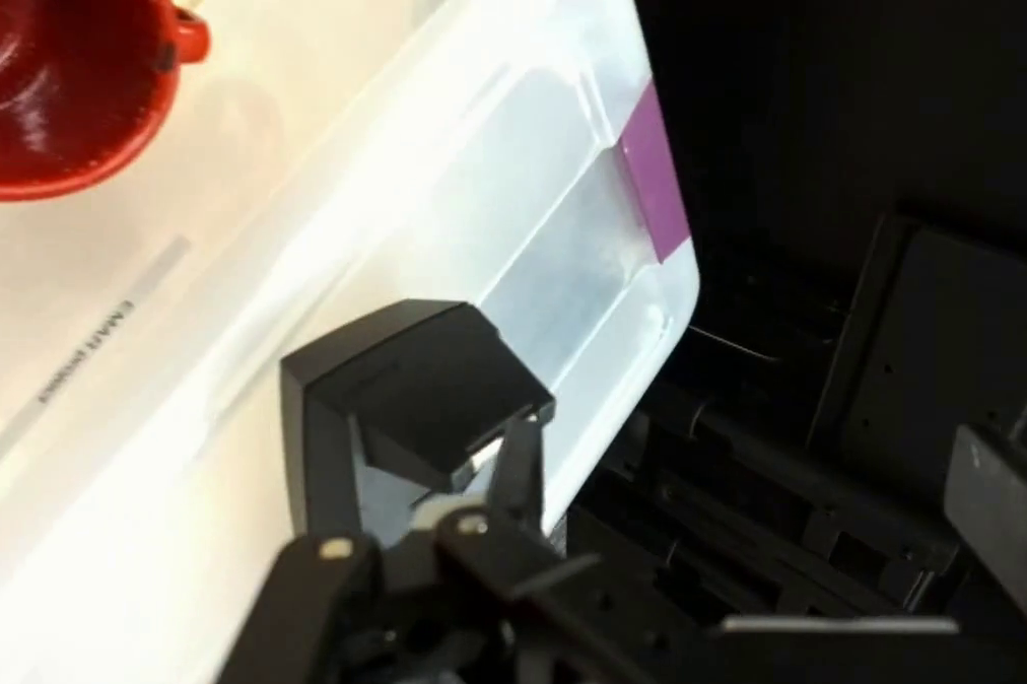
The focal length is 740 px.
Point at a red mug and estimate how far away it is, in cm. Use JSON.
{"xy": [71, 62], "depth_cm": 25.8}
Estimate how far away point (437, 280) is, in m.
0.255
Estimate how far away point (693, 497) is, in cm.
92.6
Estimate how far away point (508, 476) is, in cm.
13.0
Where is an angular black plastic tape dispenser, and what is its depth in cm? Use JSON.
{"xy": [410, 387], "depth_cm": 20.1}
